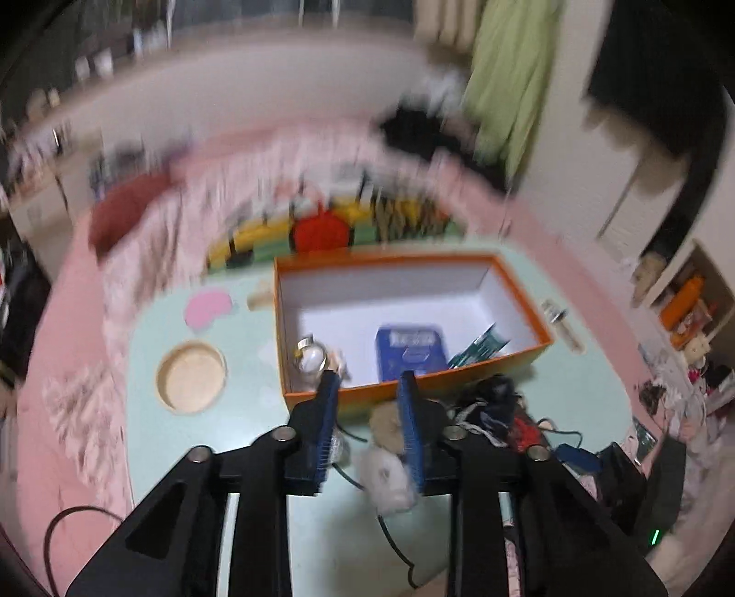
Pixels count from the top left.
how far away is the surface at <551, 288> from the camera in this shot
36.6 centimeters.
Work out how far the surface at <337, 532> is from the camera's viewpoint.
15.8 centimeters.
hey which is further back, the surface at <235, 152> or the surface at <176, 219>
The surface at <235, 152>.
